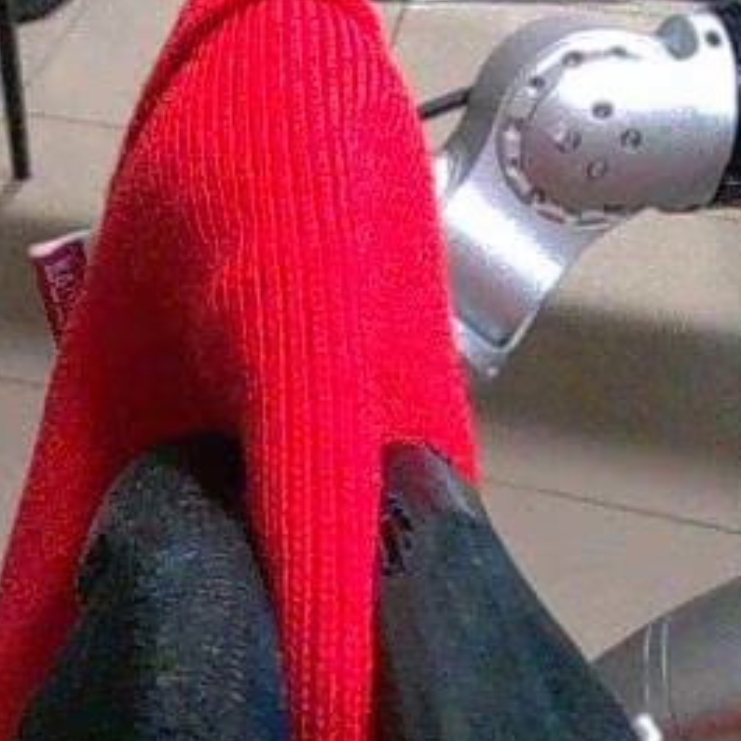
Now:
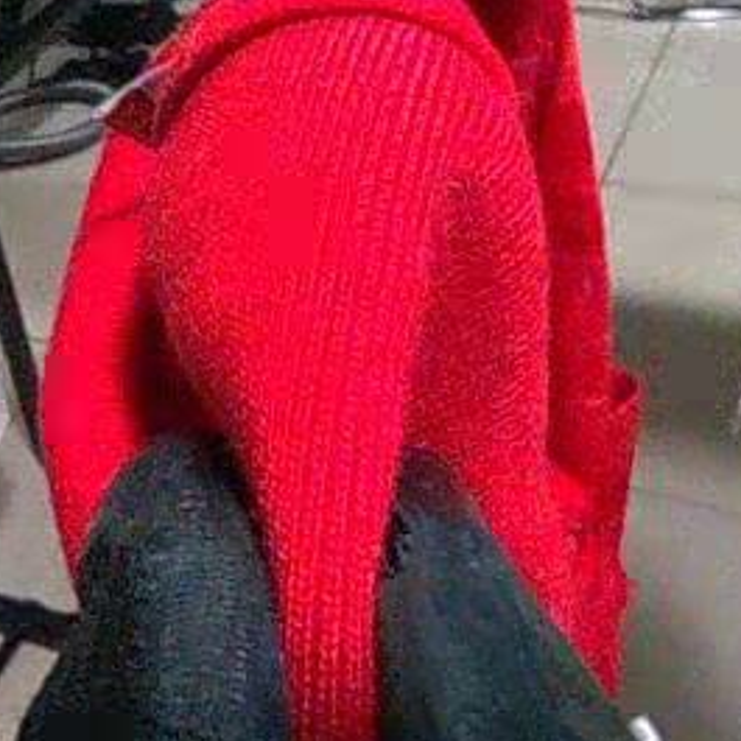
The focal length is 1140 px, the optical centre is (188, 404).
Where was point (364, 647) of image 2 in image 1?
on the gripper
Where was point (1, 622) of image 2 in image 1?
out of view
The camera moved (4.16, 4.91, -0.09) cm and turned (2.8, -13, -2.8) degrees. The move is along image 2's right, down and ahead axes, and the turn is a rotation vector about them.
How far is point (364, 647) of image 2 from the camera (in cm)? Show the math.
In image 1: it moves with the camera, so can't triangulate
Depth ~ 6.6 cm
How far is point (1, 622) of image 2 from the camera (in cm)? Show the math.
In image 1: out of view, so can't triangulate
Depth ~ 105.2 cm
